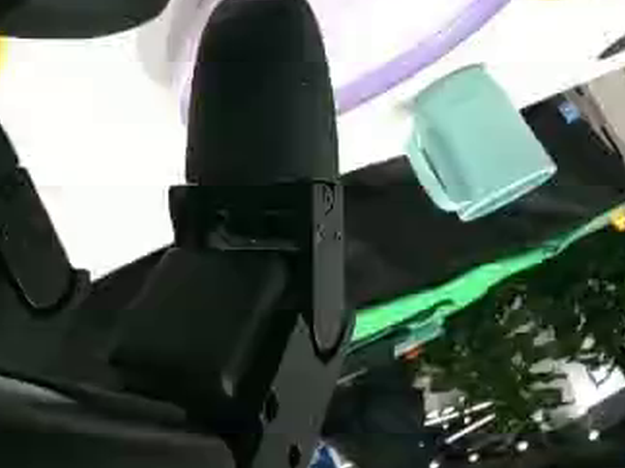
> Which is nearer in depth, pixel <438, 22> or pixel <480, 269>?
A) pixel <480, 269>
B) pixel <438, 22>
B
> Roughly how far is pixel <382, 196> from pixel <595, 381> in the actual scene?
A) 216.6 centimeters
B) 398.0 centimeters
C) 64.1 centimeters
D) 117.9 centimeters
B
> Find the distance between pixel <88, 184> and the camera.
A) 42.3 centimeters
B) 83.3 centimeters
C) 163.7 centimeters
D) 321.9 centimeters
A
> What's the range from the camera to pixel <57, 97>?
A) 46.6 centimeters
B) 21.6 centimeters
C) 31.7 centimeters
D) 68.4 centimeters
C
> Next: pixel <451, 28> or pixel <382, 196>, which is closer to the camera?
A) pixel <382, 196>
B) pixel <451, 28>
B
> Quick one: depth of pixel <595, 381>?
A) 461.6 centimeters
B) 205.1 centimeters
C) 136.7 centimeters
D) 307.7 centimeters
A
